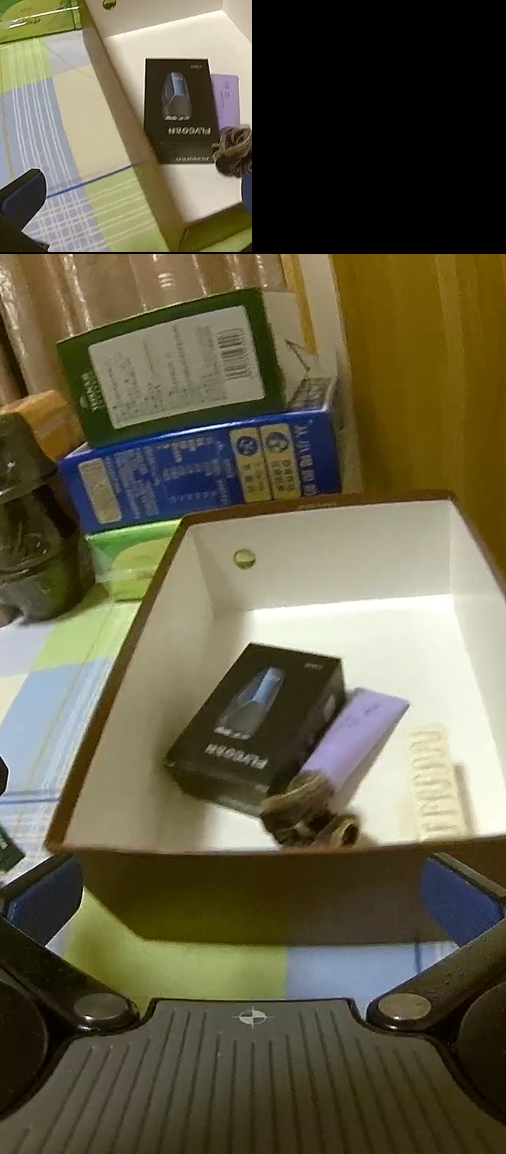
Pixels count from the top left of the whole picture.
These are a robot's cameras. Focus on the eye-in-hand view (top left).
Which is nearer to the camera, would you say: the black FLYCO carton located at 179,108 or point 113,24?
The black FLYCO carton located at 179,108.
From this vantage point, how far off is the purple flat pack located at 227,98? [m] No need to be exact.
0.39 m.
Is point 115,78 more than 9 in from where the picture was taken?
Yes.
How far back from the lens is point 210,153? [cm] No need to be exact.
34 cm.
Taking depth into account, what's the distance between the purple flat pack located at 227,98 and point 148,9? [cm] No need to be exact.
19 cm.
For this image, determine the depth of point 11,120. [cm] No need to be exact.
41 cm.
